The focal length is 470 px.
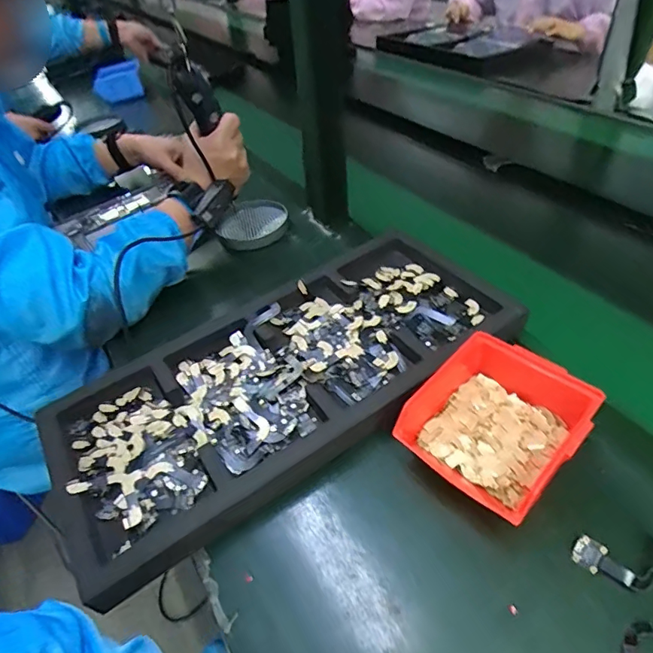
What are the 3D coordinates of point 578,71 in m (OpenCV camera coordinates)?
(0.679, -0.687, 1.263)

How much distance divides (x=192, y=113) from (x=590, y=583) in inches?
25.54

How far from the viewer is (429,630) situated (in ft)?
1.109

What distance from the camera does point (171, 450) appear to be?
0.451m

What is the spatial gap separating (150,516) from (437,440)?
10.30 inches

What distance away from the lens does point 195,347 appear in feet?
1.759

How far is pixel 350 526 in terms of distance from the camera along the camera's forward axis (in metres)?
0.395

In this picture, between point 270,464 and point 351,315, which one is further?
point 351,315

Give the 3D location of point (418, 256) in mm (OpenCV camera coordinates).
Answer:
(123, -93, 626)

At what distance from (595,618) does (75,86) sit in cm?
161.3

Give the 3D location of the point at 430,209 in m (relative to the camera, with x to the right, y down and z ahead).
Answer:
(0.158, -0.178, 0.712)

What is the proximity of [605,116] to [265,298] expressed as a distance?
854mm

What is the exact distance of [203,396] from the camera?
49.1cm

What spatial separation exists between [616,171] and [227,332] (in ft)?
2.993

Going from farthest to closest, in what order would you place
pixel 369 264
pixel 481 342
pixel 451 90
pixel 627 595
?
pixel 451 90 → pixel 369 264 → pixel 481 342 → pixel 627 595

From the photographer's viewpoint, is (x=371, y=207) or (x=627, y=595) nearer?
(x=627, y=595)

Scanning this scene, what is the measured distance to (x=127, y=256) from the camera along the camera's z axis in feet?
1.801

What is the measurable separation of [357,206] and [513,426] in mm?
392

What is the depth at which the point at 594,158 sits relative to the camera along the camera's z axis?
1030mm

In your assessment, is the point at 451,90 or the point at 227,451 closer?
the point at 227,451

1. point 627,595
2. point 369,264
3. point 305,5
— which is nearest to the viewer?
point 627,595

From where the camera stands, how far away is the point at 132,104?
4.427 feet

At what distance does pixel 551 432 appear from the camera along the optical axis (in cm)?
42.3
